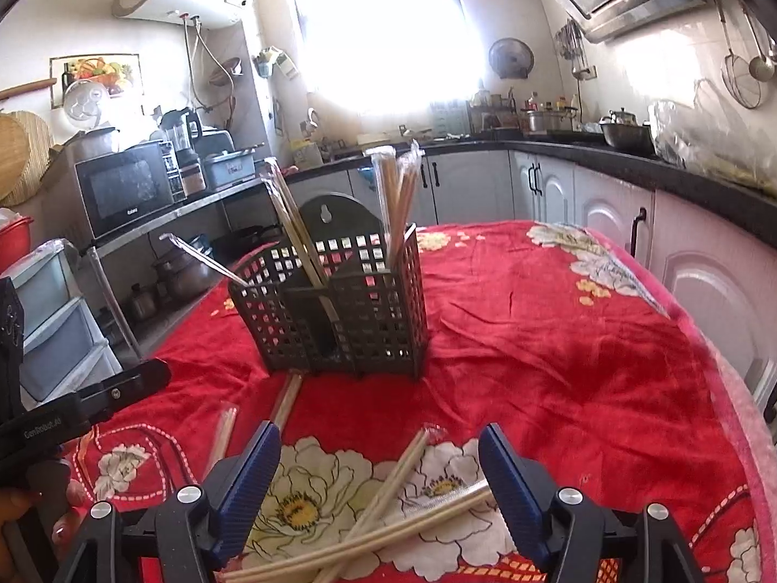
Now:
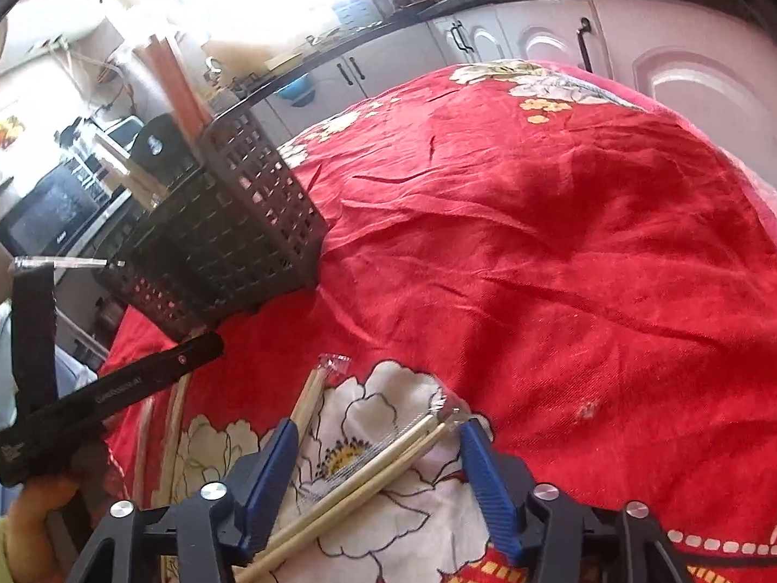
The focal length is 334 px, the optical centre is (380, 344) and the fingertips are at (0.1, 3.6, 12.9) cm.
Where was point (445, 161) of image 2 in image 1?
[521, 318]
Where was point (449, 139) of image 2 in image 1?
[523, 298]
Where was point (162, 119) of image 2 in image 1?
[341, 198]
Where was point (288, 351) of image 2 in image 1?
[396, 414]
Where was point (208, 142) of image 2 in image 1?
[401, 256]
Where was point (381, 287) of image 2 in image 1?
[473, 393]
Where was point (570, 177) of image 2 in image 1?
[597, 356]
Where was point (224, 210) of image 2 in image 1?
[388, 304]
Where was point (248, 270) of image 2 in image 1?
[374, 348]
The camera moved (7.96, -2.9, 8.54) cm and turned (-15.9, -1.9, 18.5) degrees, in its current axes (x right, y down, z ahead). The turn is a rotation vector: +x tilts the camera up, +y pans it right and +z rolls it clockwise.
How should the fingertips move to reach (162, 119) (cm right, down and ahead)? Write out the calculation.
In image 1: (341, 198)
Lens distortion: too large to triangulate
Estimated depth ≈ 16.2 cm
Right of the camera ≈ -16.0 cm
Down from the camera ≈ -16.5 cm
Offset = (right, down, depth) - fingertips = (-16.0, -16.5, 16.2) - (0.1, 3.6, 12.9) = (-16.1, -20.1, 3.3) cm
Between the fingers? no
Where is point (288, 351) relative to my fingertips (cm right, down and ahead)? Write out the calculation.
In image 1: (396, 414)
Lens distortion: small
With the camera's turn undone = (396, 414) rotated by (15.9, 1.9, -18.5) degrees = (413, 312)
Shift in x = 413 - 288 = 125 px
Pixels from centre = 413 - 380 = 33 px
Depth = (focal length · move right - pixels from centre · move ahead) / shift = (334 · 7.96 - 33 · 8.54) / 125 = (2658.64 - 281.82) / 125 = 2376.82 / 125 = 19.0 cm
Right of the camera ≈ -5.4 cm
Down from the camera ≈ 0.4 cm
Offset = (right, down, depth) - fingertips = (-5.4, 0.4, 19.0) - (0.1, 3.6, 12.9) = (-5.5, -3.2, 6.1) cm
Between the fingers? no
